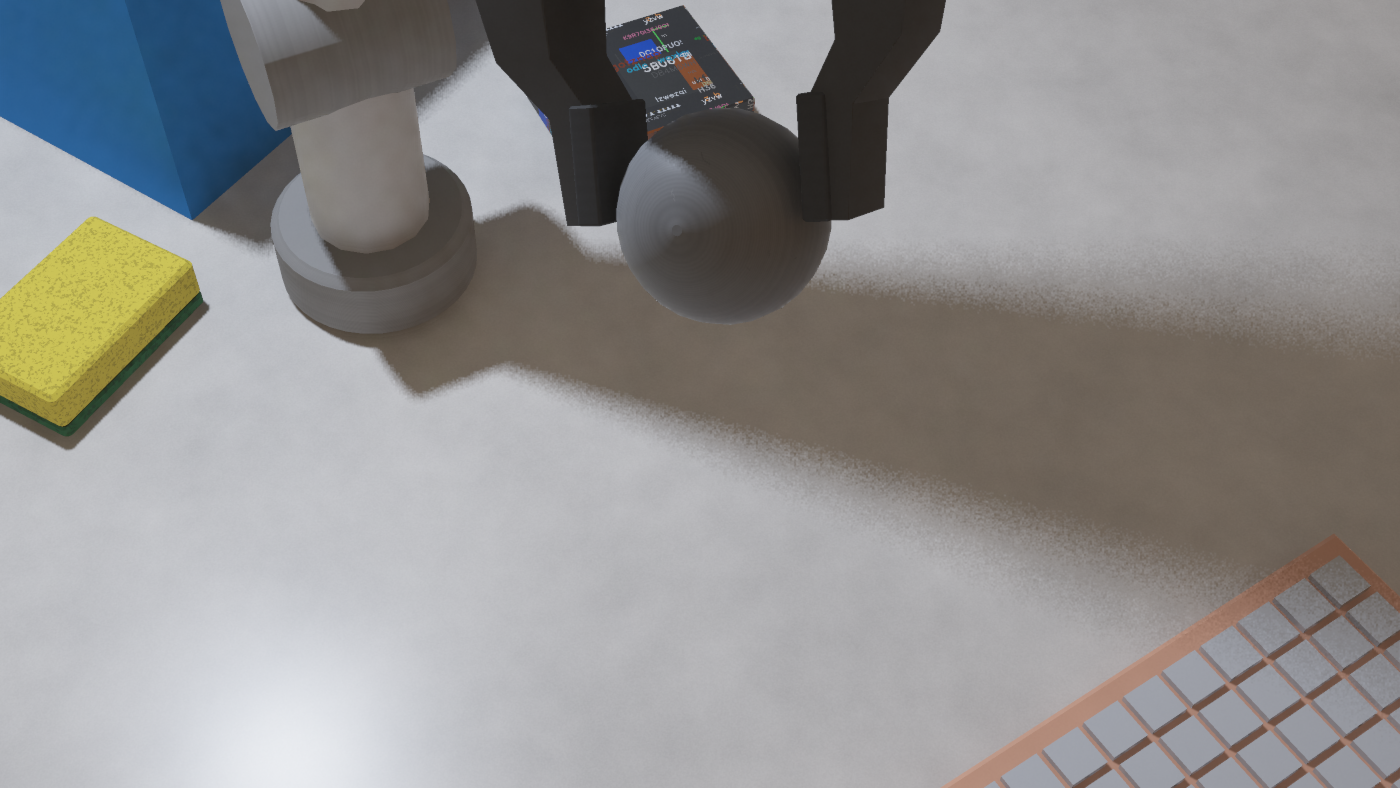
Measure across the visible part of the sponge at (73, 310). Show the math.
True span ~ 6.0 cm
Endpoints: (32, 270), (134, 370)
Span in pixels = sqrt((134 - 32)**2 + (370 - 270)**2) = 143 px
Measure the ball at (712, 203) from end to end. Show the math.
True span ~ 4.1 cm
Endpoints: (678, 118), (759, 317)
Span in pixels = sqrt((759 - 678)**2 + (317 - 118)**2) = 215 px
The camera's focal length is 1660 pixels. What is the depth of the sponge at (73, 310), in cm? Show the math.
Depth = focal length * true span / span in pixels = 1660 * 6.0 / 143 = 69.7 cm
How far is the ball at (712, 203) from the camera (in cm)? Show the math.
Depth = focal length * true span / span in pixels = 1660 * 4.1 / 215 = 31.7 cm
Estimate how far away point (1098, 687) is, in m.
0.599
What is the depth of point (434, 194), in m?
0.709
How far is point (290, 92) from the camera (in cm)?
59.5
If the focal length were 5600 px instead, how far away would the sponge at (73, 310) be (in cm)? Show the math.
Depth = focal length * true span / span in pixels = 5600 * 6.0 / 143 = 235.0 cm
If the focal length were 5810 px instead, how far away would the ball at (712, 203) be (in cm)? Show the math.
Depth = focal length * true span / span in pixels = 5810 * 4.1 / 215 = 110.8 cm
